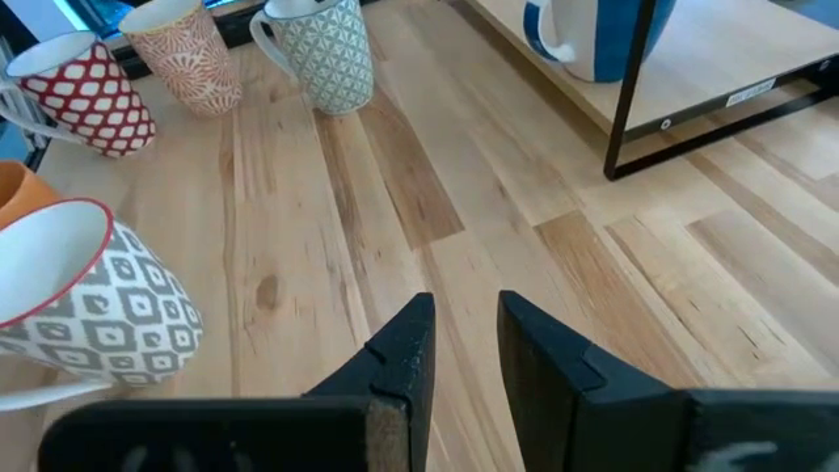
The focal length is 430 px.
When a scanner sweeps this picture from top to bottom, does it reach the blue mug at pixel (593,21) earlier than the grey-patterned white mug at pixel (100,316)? Yes
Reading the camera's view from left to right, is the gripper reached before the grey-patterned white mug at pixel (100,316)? No
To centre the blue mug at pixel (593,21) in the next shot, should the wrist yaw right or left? Right
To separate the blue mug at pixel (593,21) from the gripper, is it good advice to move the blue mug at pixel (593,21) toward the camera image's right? Yes
